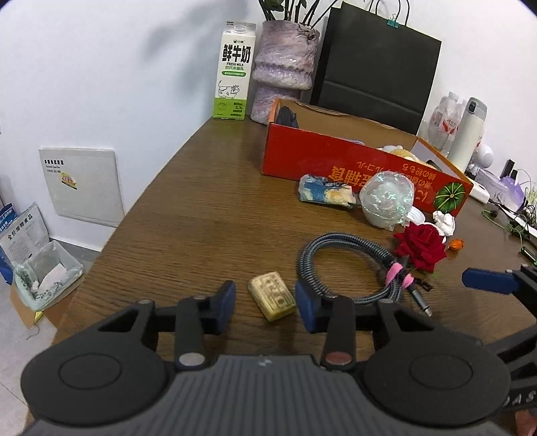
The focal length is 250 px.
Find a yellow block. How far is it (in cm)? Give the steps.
Pixel: (272, 296)
Edge pixels: (257, 305), (287, 287)
Size in pixels = √((287 − 257)² + (305 − 287)²) = 35 px
Real size ≈ 2.4 cm
Distance = focal length × real size / size in pixels = 250 × 2.4 / 35 = 17.1 cm
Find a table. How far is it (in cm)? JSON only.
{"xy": [201, 217], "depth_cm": 23.9}
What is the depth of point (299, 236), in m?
0.238
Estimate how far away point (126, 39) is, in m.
0.472
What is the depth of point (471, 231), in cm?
31.7
